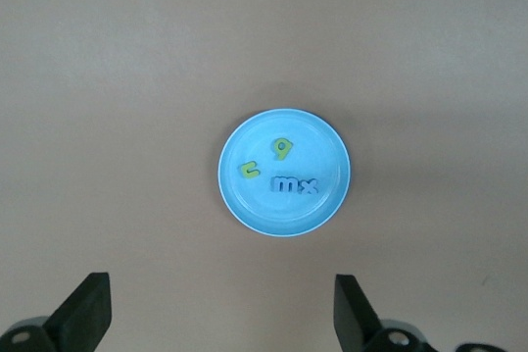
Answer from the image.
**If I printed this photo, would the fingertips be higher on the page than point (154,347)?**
yes

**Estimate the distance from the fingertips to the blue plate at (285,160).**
43.9 centimetres

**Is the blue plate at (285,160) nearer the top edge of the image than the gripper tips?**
yes

